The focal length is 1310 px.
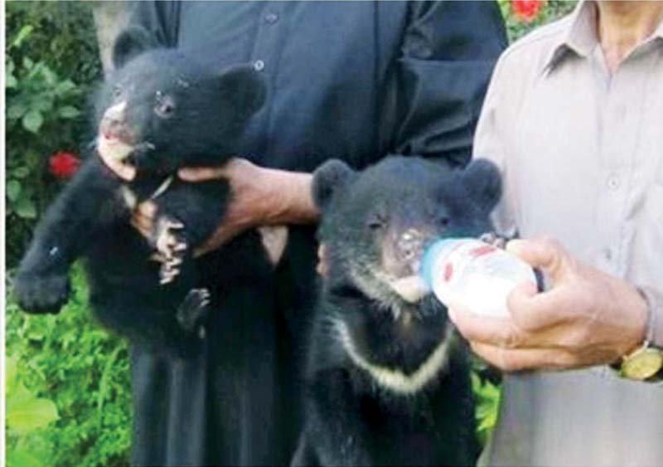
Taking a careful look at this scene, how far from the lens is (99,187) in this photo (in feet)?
3.85

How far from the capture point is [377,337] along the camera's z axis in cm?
111

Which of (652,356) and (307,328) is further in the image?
(307,328)

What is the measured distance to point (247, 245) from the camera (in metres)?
1.19

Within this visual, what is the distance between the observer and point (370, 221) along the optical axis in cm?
104

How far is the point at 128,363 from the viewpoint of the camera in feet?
4.05

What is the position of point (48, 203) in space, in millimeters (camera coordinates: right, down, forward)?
(-263, -28, 1214)

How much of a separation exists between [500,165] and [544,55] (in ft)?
0.31

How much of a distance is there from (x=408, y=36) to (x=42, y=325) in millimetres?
428

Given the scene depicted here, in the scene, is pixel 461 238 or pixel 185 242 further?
pixel 185 242

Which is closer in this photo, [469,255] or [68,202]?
[469,255]

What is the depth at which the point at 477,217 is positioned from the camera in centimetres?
101

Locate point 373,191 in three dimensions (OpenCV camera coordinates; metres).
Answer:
(0.03, -0.03, 1.05)

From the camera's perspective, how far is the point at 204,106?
1136 millimetres

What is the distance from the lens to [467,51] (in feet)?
3.75

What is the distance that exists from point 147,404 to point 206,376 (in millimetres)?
62

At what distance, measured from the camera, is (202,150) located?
1148 millimetres

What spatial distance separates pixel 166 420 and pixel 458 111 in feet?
1.32

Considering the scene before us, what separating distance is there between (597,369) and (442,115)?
265 millimetres

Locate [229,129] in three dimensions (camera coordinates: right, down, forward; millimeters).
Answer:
(-89, -90, 1140)

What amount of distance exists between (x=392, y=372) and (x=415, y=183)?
0.19 m
